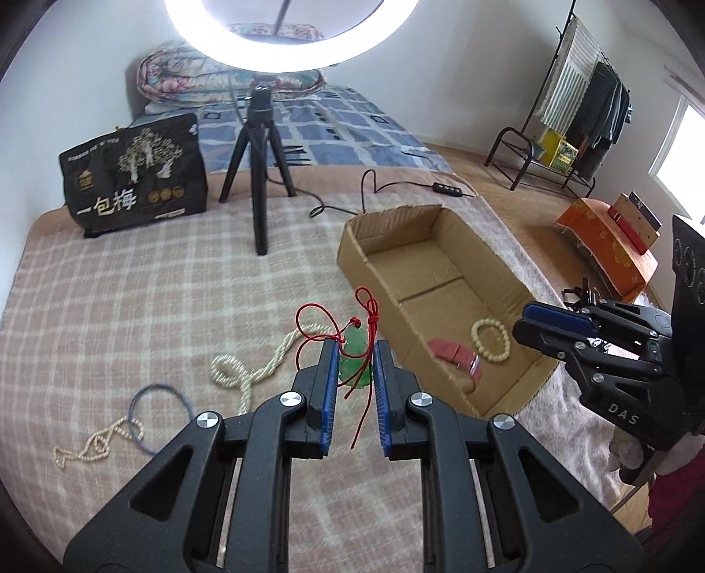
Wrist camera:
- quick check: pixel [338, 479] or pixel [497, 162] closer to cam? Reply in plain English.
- Measured from the camera, the closer of pixel [338, 479] and pixel [497, 162] is pixel [338, 479].
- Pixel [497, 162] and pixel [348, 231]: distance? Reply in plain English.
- Straight-line distance, pixel [497, 162] to pixel [348, 231]: 2124 mm.
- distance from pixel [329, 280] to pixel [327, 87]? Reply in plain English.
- Going straight from pixel [329, 280] to pixel [327, 87] covers 1272 mm.
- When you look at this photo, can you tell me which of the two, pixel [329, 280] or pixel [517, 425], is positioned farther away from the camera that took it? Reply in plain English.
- Looking at pixel [329, 280] and pixel [517, 425], the one further back is pixel [329, 280].
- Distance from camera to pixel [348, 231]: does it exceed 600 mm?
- no
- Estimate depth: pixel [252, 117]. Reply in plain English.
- Pixel [252, 117] sits 254 mm from the camera.
